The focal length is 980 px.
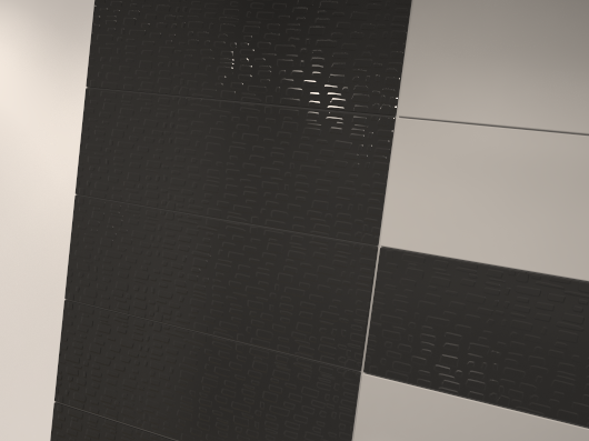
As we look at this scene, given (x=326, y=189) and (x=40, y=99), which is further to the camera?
(x=40, y=99)

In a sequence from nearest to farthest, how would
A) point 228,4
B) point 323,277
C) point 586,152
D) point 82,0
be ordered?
point 586,152 → point 323,277 → point 228,4 → point 82,0

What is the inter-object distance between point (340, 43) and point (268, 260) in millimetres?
515

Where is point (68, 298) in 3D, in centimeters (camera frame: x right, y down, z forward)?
(-60, 21, 260)

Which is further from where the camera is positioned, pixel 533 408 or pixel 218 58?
pixel 218 58

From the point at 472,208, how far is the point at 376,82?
1.15 ft

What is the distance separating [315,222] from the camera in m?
2.22

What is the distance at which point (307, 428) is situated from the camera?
7.28 ft

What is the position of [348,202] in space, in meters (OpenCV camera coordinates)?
(0.12, -0.04, 2.17)

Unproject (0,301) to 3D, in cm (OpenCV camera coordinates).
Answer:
(-132, 37, 442)

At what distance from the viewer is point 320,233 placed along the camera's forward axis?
2208 millimetres

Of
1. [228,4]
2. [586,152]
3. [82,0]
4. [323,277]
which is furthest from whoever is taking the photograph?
[82,0]

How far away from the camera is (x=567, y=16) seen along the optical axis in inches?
76.1

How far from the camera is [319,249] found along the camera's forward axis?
221 centimetres

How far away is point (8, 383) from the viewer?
439cm

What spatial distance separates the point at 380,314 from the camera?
2128 millimetres

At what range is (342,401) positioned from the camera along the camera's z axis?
2.17 m

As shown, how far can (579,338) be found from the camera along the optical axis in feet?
6.27

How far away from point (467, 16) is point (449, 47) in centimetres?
7

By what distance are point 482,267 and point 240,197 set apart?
2.02 ft

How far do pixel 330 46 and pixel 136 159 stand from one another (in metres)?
0.60

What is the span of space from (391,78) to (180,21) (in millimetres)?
592
